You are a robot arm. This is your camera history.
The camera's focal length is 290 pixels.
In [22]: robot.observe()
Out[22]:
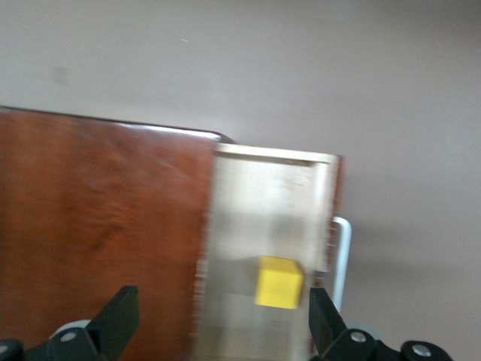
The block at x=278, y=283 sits 368 millimetres from the camera.
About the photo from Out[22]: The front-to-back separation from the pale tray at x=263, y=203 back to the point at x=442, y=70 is 82 millimetres.
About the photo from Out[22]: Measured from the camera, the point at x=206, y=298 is 426 millimetres away.
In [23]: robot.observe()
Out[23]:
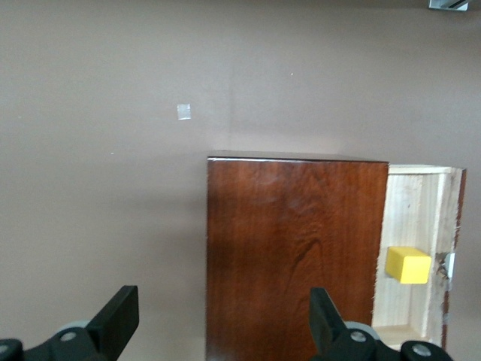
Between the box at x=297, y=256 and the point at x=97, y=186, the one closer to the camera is the box at x=297, y=256.
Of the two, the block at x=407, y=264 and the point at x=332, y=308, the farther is the block at x=407, y=264.
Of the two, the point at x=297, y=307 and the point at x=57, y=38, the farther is the point at x=57, y=38.
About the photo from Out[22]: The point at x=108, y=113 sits 516 millimetres from the camera.
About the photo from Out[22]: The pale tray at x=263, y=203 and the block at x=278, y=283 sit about 109 millimetres from each other.
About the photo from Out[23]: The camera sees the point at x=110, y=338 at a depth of 120 millimetres.
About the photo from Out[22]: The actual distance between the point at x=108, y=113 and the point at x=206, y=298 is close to 358 millimetres.
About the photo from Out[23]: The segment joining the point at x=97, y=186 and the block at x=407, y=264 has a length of 598 millimetres.
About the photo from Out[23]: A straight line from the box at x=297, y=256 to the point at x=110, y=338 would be 331 millimetres long.
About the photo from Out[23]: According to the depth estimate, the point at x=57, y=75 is 553 millimetres from the camera.
